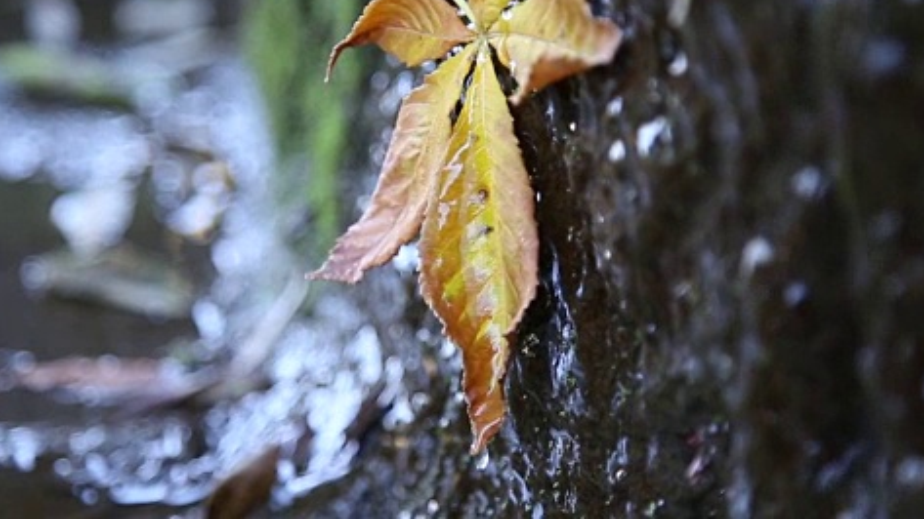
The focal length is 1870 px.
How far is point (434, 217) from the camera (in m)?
0.453
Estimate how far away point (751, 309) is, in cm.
40.1
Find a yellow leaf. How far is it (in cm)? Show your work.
Pixel: (479, 242)
Endpoints: (479, 449), (483, 43)
Apparent size = √((483 − 479)² + (449 − 43)²) = 406 px
Real size ≈ 9.8 cm
Depth = focal length × real size / apparent size = 1870 × 9.8 / 406 = 45.1 cm
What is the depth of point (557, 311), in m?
0.469
